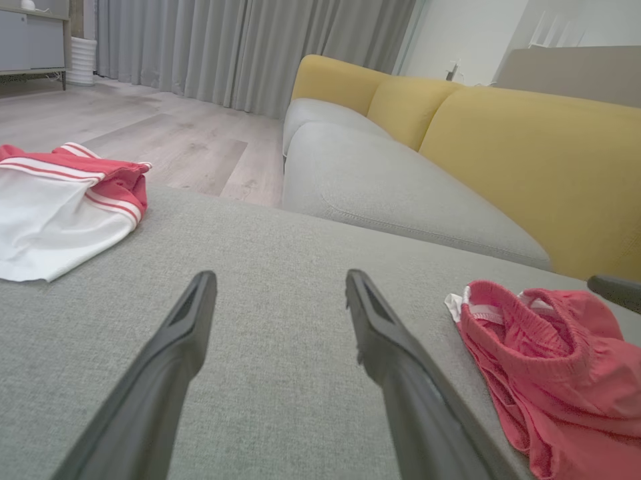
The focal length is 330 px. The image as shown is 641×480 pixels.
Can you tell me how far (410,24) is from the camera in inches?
129.64

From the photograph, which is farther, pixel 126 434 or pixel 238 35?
pixel 238 35

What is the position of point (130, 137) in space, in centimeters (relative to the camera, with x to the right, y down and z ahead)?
(-106.2, -58.3, 172.7)

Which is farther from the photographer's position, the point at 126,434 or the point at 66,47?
the point at 66,47

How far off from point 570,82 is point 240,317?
63.28 inches

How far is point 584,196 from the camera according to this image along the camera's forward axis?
2.581ft

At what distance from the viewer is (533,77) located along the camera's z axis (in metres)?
1.52

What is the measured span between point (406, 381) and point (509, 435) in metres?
0.21

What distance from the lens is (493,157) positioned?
1.13 m

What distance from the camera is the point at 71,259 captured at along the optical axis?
0.755 feet

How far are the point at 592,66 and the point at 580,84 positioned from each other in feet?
0.21

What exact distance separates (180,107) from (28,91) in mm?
1138

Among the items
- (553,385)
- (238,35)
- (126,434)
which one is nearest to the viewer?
(126,434)

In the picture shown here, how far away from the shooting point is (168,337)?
74 millimetres

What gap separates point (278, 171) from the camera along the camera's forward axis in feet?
6.21

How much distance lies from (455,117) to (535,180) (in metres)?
0.62

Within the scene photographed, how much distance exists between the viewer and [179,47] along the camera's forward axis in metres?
3.21

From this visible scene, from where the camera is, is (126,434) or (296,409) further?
(296,409)

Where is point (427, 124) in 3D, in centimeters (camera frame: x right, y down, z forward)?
(52.5, -57.3, 171.1)

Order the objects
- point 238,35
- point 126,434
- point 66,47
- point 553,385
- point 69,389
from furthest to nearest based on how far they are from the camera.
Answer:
1. point 238,35
2. point 66,47
3. point 553,385
4. point 69,389
5. point 126,434

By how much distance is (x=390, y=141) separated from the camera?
151.1 cm

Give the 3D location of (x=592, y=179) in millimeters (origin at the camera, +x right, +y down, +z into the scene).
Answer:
(598, -133, 780)

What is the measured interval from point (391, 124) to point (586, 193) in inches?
57.99
